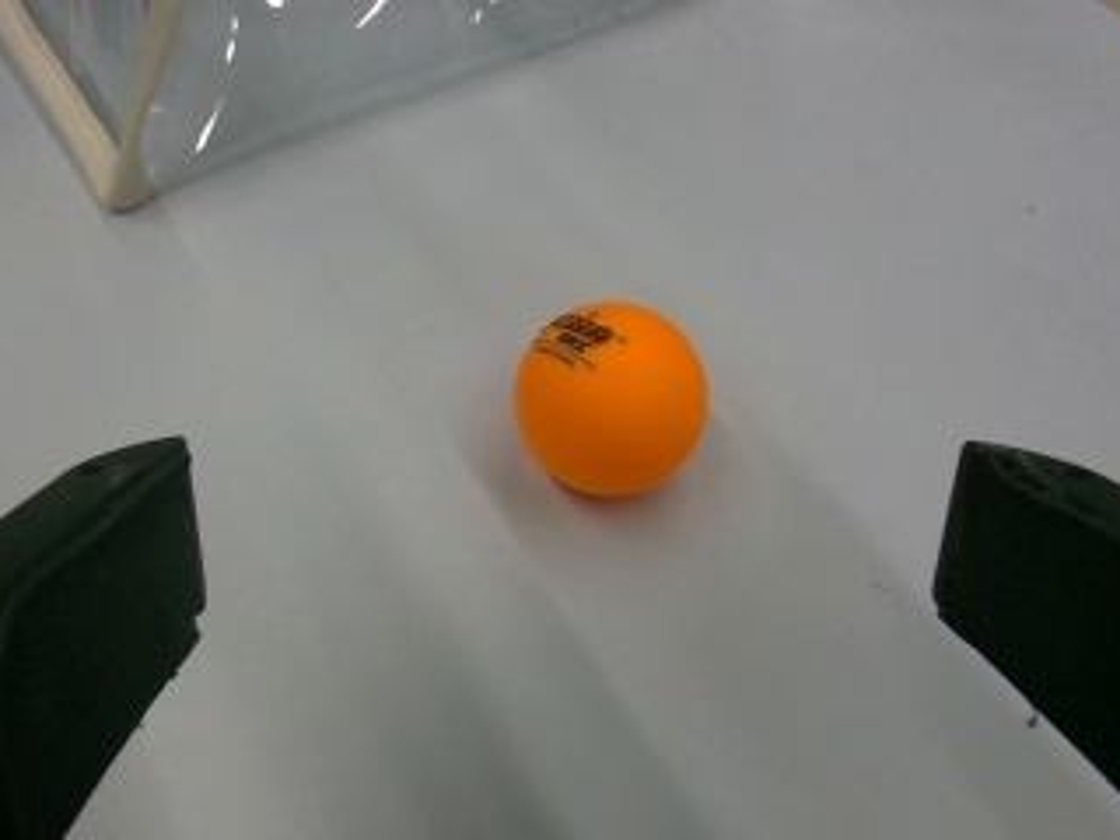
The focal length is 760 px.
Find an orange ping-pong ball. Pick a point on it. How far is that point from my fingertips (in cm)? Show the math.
Where the fingertips would meet: at (562, 463), depth ≈ 11.2 cm
Orange ping-pong ball: at (610, 397), depth ≈ 14.0 cm
Ahead = object depth − fingertip depth = 14.0 − 11.2 = 2.8 cm
Right of the fingertips ≈ 1.1 cm
Down from the fingertips ≈ -1.0 cm
Distance = √(ahead² + right² + down²) = √(2.8² + 1.1² + (-1.0)²) = 3.2 cm
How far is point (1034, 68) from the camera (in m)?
0.253
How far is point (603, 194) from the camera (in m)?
0.214
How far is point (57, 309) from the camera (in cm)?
18.7
